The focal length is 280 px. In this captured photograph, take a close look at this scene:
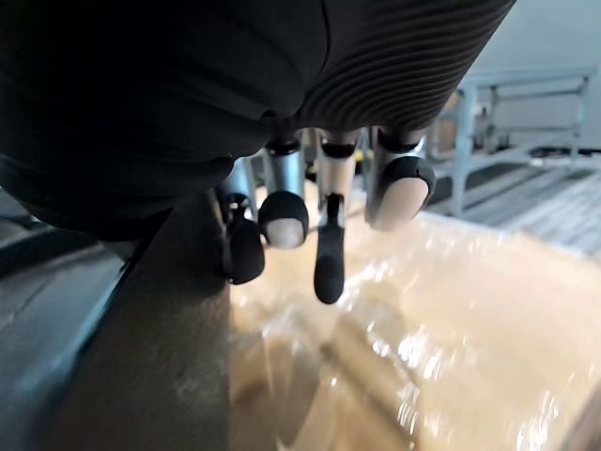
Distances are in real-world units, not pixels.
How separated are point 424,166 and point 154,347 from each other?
0.342 ft

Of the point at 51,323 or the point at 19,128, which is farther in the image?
the point at 51,323

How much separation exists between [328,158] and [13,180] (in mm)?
103

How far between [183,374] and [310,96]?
7.8 centimetres

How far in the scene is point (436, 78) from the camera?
0.069 meters

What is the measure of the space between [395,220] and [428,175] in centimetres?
2.3

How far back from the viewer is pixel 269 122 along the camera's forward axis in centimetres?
6.9

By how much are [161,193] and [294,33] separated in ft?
0.139

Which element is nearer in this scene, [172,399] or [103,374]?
[103,374]

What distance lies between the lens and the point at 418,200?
0.115m

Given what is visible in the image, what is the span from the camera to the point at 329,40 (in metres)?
0.057

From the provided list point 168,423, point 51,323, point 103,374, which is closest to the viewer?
point 103,374

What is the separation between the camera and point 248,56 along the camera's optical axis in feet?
0.161

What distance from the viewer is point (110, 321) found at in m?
0.050

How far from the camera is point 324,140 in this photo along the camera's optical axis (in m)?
0.117

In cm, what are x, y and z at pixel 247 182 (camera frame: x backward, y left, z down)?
(-12.5, 2.1, -2.4)

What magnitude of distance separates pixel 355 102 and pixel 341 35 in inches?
0.84

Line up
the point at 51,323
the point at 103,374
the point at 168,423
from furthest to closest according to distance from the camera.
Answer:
the point at 51,323
the point at 168,423
the point at 103,374

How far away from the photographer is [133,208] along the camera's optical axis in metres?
0.068

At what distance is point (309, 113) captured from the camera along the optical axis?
8.1 cm

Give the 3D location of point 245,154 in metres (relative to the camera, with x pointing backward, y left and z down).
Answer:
(-0.072, 0.013, -0.021)

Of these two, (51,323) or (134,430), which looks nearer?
(134,430)

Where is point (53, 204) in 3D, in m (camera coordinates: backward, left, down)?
(-0.062, 0.053, -0.007)
